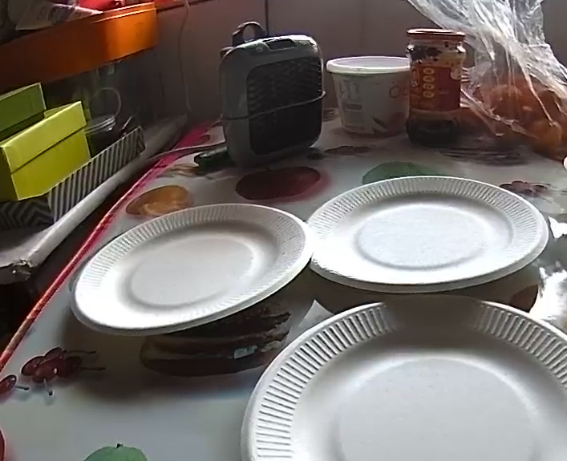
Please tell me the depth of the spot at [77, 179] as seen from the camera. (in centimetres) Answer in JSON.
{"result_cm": 56.0}
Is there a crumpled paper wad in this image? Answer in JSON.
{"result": false}
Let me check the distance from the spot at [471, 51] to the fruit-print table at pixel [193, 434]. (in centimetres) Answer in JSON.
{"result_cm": 57.3}
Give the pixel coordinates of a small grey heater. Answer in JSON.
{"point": [273, 101]}
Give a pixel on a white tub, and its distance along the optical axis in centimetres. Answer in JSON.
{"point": [370, 93], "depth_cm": 57.2}
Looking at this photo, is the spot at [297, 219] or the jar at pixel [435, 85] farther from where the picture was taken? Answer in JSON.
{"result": "jar at pixel [435, 85]"}
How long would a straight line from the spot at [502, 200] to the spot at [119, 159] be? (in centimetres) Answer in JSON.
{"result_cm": 49.0}
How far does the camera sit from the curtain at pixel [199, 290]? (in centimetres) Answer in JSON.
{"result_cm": null}
